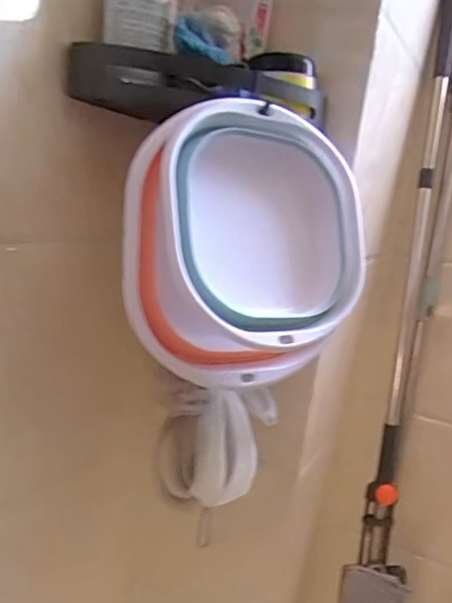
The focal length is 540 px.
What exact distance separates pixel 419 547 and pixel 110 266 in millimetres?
876

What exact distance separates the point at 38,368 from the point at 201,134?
0.343 meters

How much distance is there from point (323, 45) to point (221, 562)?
80.4 centimetres

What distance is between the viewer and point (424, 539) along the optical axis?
108.5 cm

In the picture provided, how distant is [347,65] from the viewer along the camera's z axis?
0.750m

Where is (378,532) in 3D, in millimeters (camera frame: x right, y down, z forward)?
(258, 393, 880)

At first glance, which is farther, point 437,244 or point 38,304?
point 437,244

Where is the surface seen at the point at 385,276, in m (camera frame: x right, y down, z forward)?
(0.289, -0.045, 0.960)

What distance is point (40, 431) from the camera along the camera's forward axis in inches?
27.15

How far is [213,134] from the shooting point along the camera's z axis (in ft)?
1.723

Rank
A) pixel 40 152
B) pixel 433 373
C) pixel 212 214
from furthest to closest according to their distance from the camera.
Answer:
1. pixel 433 373
2. pixel 40 152
3. pixel 212 214

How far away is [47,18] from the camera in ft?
2.014

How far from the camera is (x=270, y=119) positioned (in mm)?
557

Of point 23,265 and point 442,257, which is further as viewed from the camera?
point 442,257

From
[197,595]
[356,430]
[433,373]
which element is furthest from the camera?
[356,430]

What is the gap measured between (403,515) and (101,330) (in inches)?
31.00

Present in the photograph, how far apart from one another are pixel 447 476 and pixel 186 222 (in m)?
0.908

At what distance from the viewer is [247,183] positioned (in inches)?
22.03

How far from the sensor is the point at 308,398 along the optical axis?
770 mm

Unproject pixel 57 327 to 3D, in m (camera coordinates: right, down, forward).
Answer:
(-0.199, 0.032, 0.664)

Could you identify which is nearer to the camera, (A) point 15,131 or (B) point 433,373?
(A) point 15,131

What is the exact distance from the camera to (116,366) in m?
0.749

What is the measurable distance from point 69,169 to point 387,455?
0.666 m
